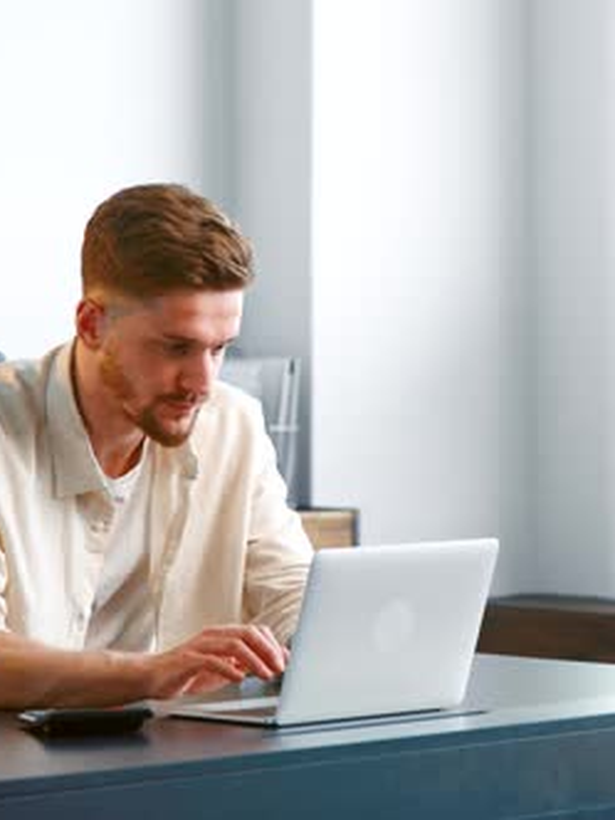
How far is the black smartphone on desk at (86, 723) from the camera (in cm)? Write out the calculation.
Edges: (21, 723), (152, 717)
Actual size ≈ 12.4 cm
Size in pixels = √((152 − 21)² + (723 − 717)²) = 131 px
Focal length ≈ 2380 px
Depth = focal length × actual size / size in pixels = 2380 × 12.4 / 131 = 225.3 cm
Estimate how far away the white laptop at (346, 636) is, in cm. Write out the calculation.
Edges: (167, 706), (469, 683)
Actual size ≈ 30.2 cm
Size in pixels = √((469 − 167)² + (706 − 683)²) = 303 px
Depth = focal length × actual size / size in pixels = 2380 × 30.2 / 303 = 237.2 cm
